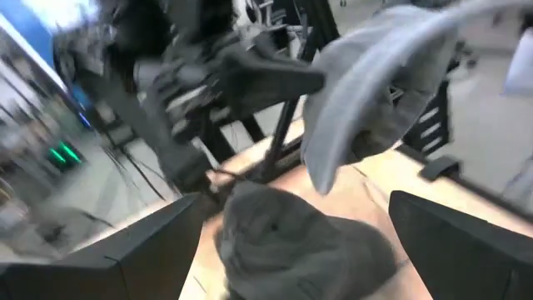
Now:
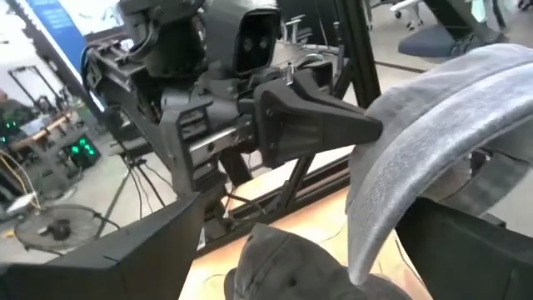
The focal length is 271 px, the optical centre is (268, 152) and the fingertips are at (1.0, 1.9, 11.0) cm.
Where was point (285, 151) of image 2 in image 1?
[248, 104]
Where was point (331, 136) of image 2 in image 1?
[287, 88]
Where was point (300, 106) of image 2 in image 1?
[259, 64]
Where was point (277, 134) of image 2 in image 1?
[242, 91]
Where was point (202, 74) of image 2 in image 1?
[169, 44]
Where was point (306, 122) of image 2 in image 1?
[266, 78]
